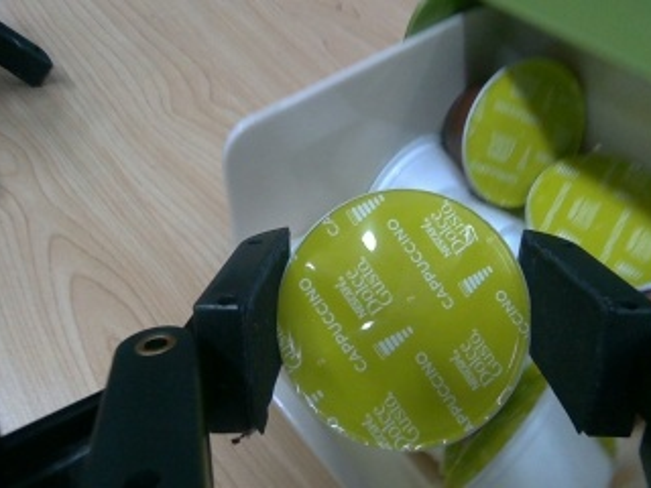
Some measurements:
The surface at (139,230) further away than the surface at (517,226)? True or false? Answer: true
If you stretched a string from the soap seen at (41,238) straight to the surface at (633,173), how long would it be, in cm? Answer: I can't find the soap in this picture.
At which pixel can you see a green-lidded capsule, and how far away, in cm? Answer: (401,314), 7.5 cm
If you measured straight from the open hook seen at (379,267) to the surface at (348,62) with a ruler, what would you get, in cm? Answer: No open hook in view, so I can't say.
